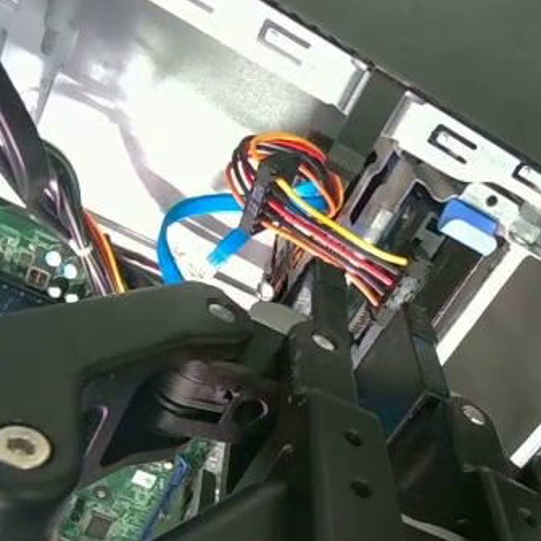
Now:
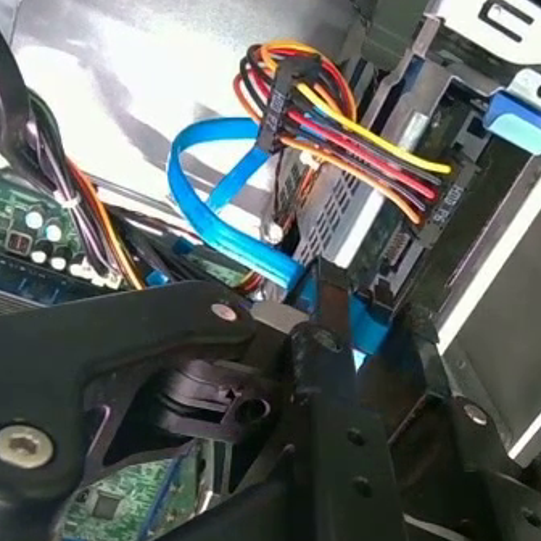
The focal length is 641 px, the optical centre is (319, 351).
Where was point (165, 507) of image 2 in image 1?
[153, 533]
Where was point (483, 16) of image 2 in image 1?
[432, 141]
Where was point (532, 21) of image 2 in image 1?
[475, 147]
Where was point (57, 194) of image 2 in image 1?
[72, 242]
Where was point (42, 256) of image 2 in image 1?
[58, 292]
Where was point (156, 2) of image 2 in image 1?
[180, 73]
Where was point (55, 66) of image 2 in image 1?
[85, 123]
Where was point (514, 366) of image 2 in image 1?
hidden
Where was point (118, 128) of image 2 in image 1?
[137, 180]
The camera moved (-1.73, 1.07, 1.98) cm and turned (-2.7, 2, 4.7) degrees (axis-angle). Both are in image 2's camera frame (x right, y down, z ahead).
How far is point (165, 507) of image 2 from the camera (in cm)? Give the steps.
In image 1: (153, 533)
Lens distortion: small
Corrected for the turn = (153, 533) rotated by (2.7, -2, -4.7) degrees = (145, 516)
Shift in x = 145 - 165 = -20 px
Pixels from centre = 145 - 319 = -174 px
Depth = (focal length · move right - pixels from centre · move ahead) / shift = (641 · (-1.73) - (-174) · 1.98) / (-20) = (-1108.93 - (-344.52)) / (-20) = -764.41 / (-20) = 38.2 cm
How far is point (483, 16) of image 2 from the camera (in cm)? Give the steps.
In image 1: (432, 141)
Lens distortion: small
Corrected for the turn = (432, 141) rotated by (2.7, -2, -4.7) degrees = (392, 100)
Shift in x = 392 - 483 = -91 px
Pixels from centre = 392 - 319 = 73 px
Depth = (focal length · move right - pixels from centre · move ahead) / shift = (641 · (-1.73) - 73 · 1.98) / (-91) = (-1108.93 - 144.54) / (-91) = -1253.47 / (-91) = 13.8 cm
